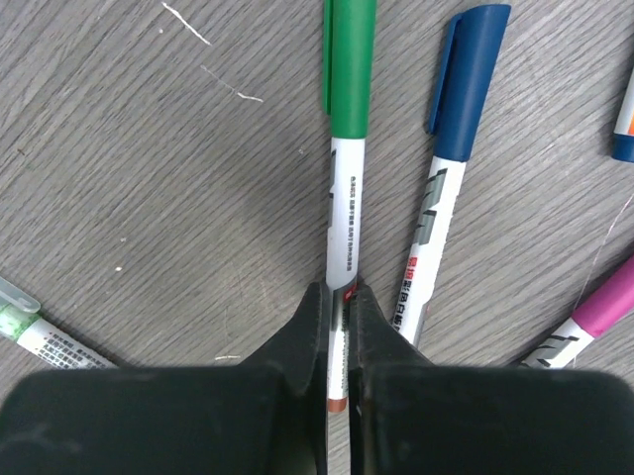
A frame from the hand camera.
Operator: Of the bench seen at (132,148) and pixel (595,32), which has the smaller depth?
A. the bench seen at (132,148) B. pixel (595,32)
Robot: B. pixel (595,32)
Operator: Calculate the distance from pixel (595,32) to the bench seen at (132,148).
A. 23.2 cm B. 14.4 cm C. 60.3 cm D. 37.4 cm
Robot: B. 14.4 cm
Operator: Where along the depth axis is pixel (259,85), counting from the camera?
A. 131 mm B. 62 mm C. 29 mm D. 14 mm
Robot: A. 131 mm
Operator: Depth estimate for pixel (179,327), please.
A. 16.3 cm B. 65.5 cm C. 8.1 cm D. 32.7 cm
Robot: A. 16.3 cm
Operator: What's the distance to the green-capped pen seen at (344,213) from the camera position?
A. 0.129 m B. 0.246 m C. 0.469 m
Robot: A. 0.129 m
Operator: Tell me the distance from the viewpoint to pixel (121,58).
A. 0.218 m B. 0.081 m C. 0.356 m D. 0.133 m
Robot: D. 0.133 m
